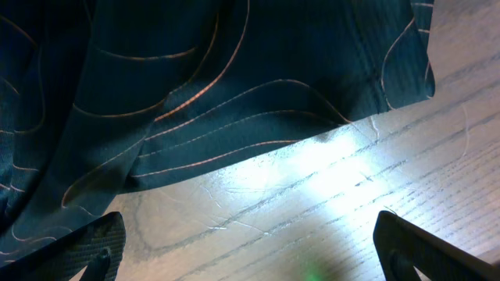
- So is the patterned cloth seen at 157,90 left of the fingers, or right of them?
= left
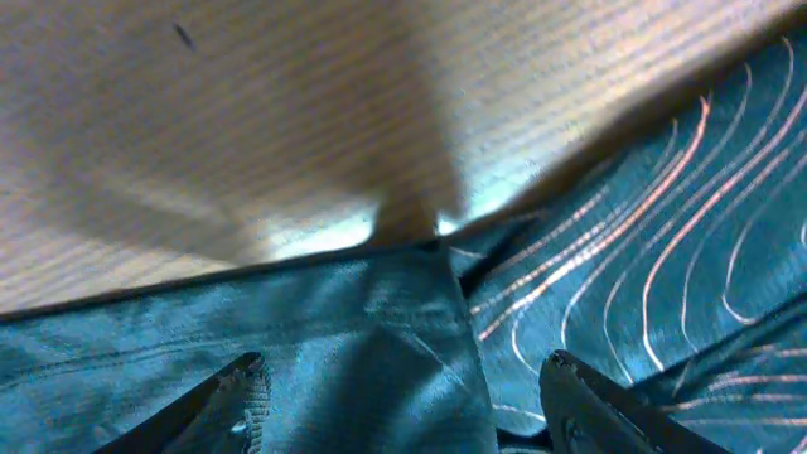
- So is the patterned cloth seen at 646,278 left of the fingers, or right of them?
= right
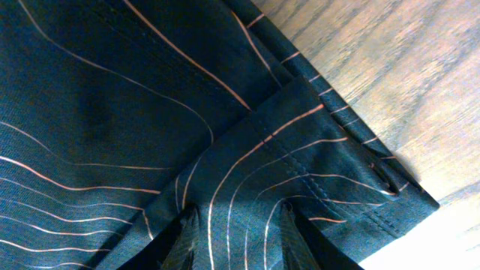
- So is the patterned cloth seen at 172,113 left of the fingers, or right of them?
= left
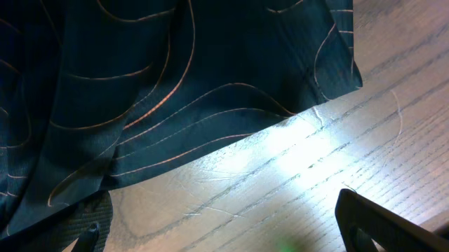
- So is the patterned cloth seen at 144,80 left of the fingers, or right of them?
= left
